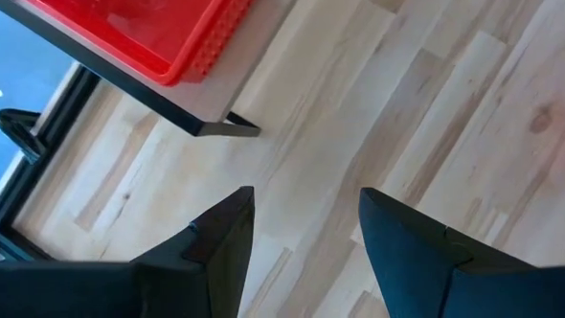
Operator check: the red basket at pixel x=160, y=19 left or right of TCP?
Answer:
left
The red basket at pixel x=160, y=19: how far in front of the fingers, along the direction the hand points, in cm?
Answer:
15.3
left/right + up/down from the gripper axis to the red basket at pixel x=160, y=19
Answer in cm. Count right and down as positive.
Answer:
(-10.4, -6.7)
